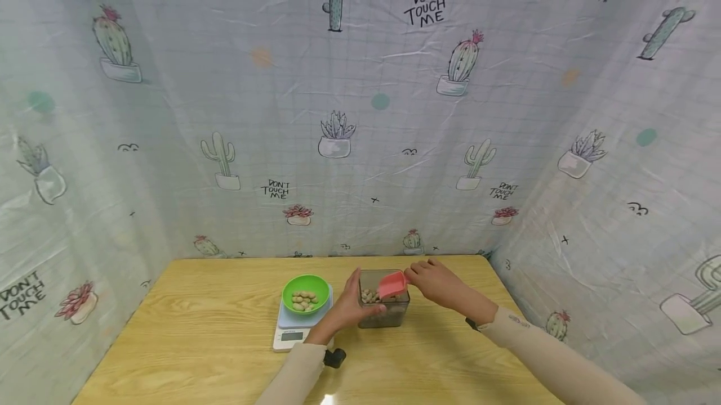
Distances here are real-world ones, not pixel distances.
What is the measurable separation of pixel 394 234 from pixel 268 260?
0.406m

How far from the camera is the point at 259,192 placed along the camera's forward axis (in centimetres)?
68.0

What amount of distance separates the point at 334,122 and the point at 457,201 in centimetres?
42.2

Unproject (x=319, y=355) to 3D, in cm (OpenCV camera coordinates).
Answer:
(-8.0, 30.0, 47.6)

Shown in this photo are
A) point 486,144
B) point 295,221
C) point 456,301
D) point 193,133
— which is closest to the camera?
point 456,301

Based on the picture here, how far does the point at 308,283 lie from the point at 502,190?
0.603 m

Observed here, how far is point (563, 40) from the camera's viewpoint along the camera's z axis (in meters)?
0.510

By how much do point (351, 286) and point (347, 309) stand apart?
65mm

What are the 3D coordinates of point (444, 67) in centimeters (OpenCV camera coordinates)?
(16.0, -29.9, 52.0)

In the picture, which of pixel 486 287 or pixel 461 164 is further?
pixel 486 287

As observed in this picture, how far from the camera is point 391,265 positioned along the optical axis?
887 mm

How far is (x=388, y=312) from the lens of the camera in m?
0.633

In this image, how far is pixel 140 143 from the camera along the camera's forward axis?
577 mm

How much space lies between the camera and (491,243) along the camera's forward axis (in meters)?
0.896

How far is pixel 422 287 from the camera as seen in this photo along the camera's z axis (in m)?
0.535

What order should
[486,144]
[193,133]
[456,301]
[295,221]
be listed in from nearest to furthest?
[456,301]
[193,133]
[486,144]
[295,221]

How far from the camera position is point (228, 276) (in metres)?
0.762

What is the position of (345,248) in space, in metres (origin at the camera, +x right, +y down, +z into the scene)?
(-0.056, 0.155, 0.842)

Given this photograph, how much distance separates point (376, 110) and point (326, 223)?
37.2 cm

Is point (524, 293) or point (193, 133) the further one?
point (524, 293)

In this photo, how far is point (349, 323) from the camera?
54.3 cm

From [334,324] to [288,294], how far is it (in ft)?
0.621

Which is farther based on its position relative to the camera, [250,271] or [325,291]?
[250,271]
